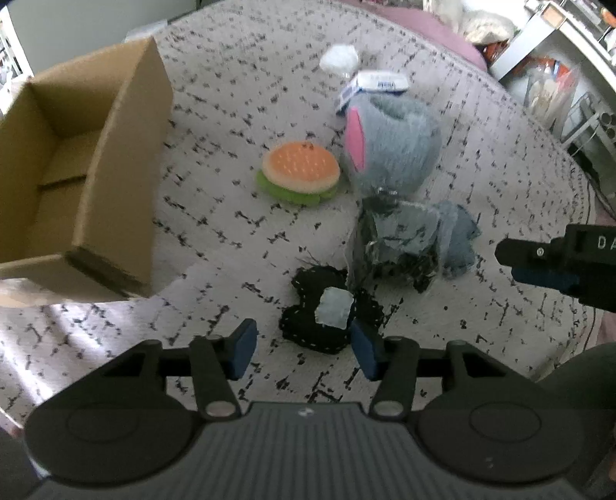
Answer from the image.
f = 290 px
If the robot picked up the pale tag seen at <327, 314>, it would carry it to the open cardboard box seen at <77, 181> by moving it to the left in the frame.
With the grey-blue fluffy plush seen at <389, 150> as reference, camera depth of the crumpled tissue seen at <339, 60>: farther.
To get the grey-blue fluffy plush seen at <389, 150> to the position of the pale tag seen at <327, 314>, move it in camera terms 4.5 cm to the left, 10.7 cm down and 1.5 cm back.
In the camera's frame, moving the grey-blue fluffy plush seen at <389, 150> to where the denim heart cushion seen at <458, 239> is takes 6.0 cm to the right, 6.0 cm down and 1.6 cm forward.
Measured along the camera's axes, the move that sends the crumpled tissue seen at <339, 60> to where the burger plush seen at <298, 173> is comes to 4.3 cm to the left, 16.4 cm down and 7.0 cm back.
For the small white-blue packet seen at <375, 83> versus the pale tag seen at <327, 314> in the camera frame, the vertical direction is up.
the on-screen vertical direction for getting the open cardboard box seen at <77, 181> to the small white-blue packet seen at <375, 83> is up
